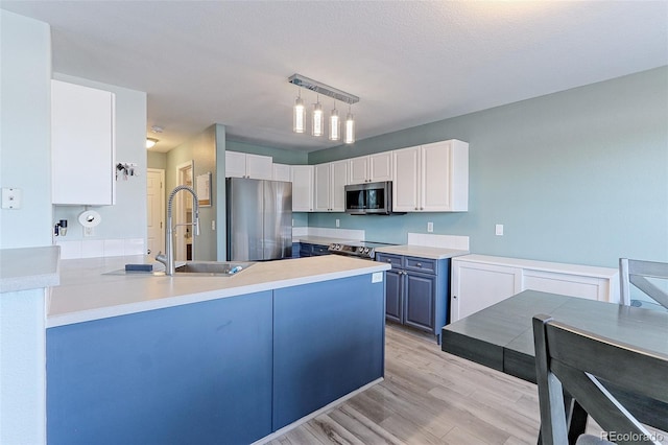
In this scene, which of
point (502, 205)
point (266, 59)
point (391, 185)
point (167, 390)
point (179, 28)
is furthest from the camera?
point (391, 185)

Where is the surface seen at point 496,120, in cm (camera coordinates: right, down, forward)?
(168, -105, 331)

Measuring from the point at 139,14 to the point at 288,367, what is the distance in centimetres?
214

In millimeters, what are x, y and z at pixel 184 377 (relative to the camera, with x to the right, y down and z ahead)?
(-690, 714, 1473)

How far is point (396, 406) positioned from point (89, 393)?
170 centimetres

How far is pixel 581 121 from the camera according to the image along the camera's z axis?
108 inches

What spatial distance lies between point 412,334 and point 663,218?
2.28 meters

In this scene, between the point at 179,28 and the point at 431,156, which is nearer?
the point at 179,28

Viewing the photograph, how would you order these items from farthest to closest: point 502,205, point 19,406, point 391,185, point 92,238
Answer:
point 391,185 → point 502,205 → point 92,238 → point 19,406

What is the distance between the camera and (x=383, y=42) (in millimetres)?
2033

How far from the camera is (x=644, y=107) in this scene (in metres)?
2.45

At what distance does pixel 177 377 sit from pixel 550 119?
3.49 meters

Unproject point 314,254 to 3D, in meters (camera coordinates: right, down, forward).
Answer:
(-0.29, 0.47, 4.75)

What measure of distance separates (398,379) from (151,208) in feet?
17.4

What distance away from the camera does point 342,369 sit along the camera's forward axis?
211 cm

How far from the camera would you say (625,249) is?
2551 mm

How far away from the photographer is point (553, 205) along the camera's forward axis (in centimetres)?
294

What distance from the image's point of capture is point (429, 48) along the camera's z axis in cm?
211

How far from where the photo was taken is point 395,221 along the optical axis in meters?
4.30

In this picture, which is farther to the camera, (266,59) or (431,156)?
(431,156)

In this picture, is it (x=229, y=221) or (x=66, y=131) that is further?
(x=229, y=221)

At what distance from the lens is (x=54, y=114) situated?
7.01 feet

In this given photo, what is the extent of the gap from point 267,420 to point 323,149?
4458 millimetres
